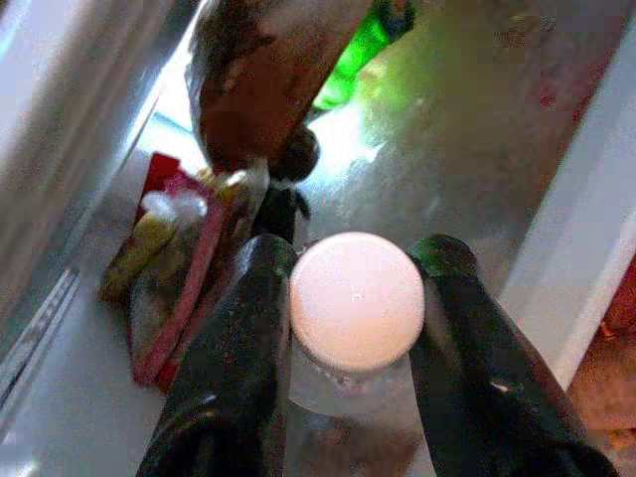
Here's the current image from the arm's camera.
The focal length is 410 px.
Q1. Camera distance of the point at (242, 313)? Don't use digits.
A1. Seven centimetres.

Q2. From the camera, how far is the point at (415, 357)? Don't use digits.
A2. Nine centimetres.

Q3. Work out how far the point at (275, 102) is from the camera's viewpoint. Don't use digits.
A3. Thirty-three centimetres.

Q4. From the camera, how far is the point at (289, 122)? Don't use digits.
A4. Thirty-five centimetres.

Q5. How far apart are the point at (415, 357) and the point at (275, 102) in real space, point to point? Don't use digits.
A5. Twenty-nine centimetres.

